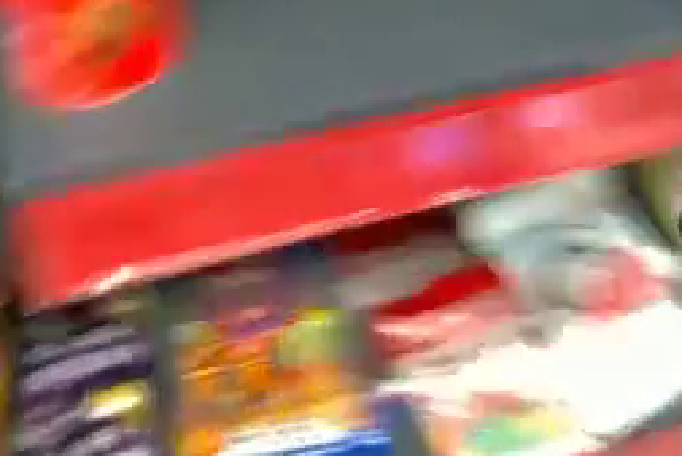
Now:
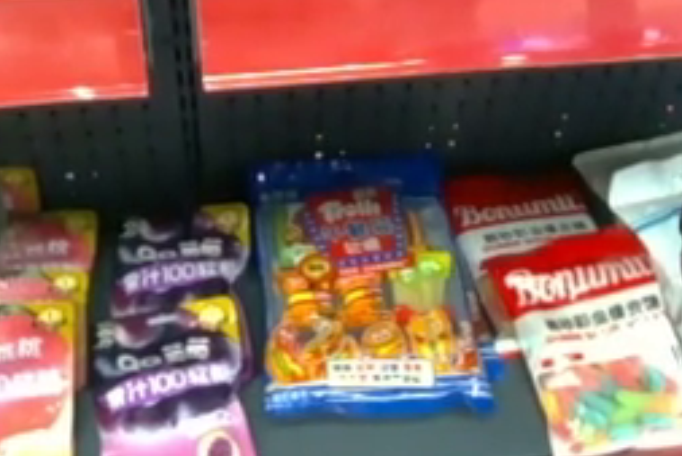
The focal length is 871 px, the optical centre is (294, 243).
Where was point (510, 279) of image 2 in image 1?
[390, 325]
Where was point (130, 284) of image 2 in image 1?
[35, 385]
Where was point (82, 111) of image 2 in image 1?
out of view
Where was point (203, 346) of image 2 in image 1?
[108, 437]
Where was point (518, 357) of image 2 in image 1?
[407, 397]
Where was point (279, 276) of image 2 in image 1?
[174, 356]
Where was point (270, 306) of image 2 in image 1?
[170, 387]
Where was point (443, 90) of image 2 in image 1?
hidden
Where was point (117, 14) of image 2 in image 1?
out of view
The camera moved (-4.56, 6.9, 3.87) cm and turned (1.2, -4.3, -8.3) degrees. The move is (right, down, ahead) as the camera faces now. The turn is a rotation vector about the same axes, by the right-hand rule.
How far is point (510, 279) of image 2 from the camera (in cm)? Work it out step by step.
Same point in image 1: (390, 325)
Lens distortion: small
Without the rotation = (390, 325) rotated by (-1.2, 4.3, 8.3) degrees = (443, 362)
Disparity in y = 362 - 279 = 83 px
Pixels from centre = 362 - 243 = 119 px
Depth = (focal length * move down - pixels from centre * move ahead) / disparity = (871 * 6.9 - 119 * 3.87) / 83 = (6009.9 - 460.53) / 83 = 5549.37 / 83 = 66.9 cm
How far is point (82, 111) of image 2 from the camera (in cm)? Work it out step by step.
Same point in image 1: out of view, so can't triangulate
Depth by eye ~ 69.2 cm
